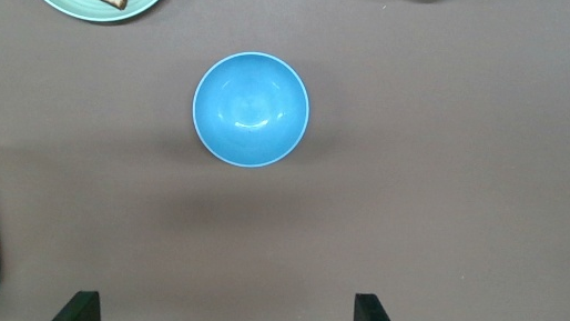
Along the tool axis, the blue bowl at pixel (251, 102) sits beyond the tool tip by 38.3 cm.
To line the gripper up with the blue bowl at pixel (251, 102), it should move 0.3 cm to the right and 7.6 cm up.
